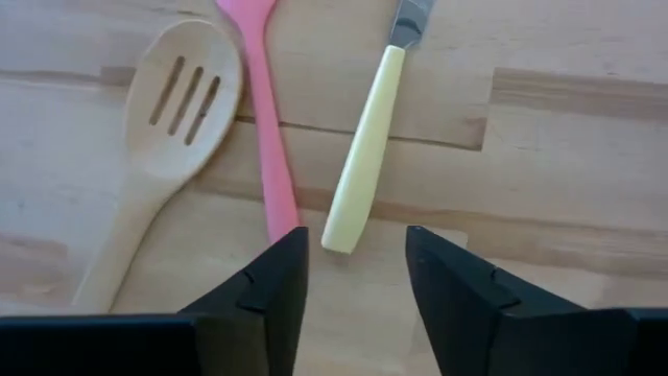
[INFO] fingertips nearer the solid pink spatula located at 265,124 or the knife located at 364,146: knife
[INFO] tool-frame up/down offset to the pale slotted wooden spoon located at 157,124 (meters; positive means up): 0.020
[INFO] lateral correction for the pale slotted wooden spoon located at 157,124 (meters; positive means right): -0.111
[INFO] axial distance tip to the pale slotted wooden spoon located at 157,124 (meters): 0.097
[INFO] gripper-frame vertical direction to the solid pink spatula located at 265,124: up
